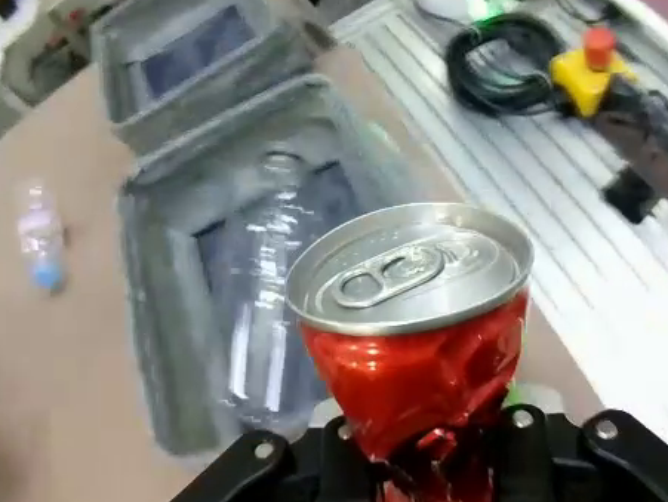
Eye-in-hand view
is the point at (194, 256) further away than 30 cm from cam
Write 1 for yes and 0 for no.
1
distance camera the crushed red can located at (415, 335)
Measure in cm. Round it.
Around 10 cm.
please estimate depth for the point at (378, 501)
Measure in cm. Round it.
Around 10 cm.
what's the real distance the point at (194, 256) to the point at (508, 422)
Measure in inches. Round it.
Around 16 in.
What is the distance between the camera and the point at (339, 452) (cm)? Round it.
Around 11 cm.
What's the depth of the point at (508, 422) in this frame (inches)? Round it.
Around 4 in.
